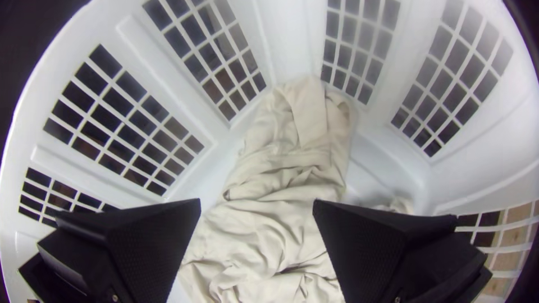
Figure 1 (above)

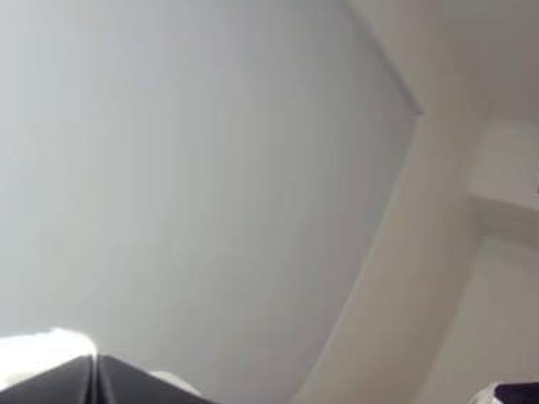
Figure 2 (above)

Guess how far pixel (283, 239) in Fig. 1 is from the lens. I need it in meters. Along the camera's viewing axis, pixel (283, 239) in Fig. 1 is 0.223 meters out.
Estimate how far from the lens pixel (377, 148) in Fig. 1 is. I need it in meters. Pixel (377, 148) in Fig. 1 is at a depth of 0.247 meters.
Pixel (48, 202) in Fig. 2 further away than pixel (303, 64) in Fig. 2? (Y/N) N.
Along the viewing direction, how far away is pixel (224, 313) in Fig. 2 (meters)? Pixel (224, 313) in Fig. 2 is at a depth of 1.038 meters.
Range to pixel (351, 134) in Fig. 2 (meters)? In camera coordinates, pixel (351, 134) in Fig. 2 has a depth of 1.287 meters.
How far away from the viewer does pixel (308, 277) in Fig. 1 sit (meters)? The photo places pixel (308, 277) in Fig. 1 at a depth of 0.211 meters.
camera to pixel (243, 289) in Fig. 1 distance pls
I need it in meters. Along the camera's viewing axis, pixel (243, 289) in Fig. 1 is 0.223 meters out.
